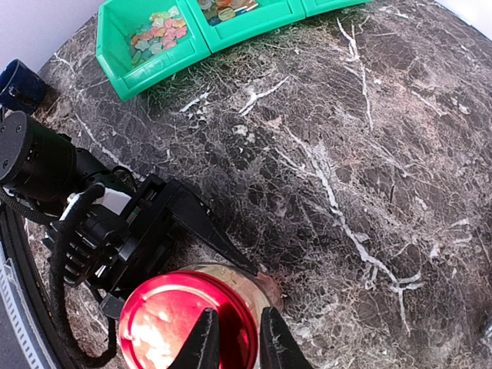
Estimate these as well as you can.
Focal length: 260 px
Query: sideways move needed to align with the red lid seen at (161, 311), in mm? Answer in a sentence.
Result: Taken left-right from the claw, the red lid is located 33 mm left.
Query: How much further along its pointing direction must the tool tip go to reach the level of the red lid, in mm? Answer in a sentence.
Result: Looking down the gripper's axis, the fingertips are behind the red lid by 5 mm.
